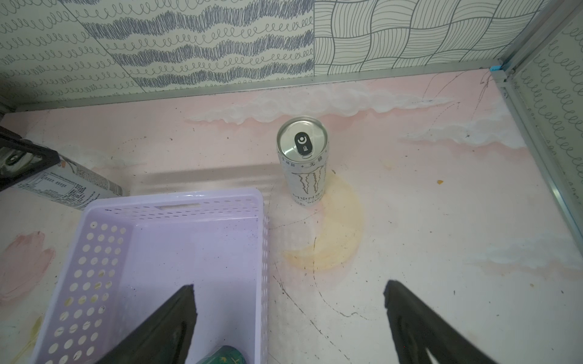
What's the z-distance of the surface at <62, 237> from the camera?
approx. 14.4 inches
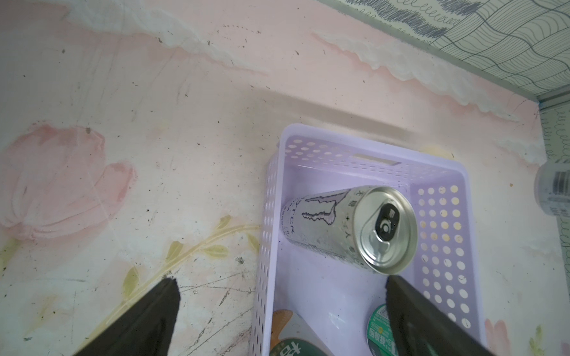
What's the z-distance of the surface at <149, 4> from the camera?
approx. 10.2 inches
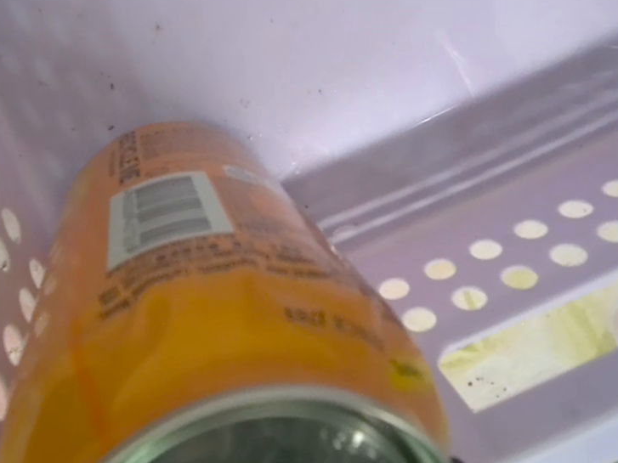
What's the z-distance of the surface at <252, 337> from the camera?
approx. 2.6 inches
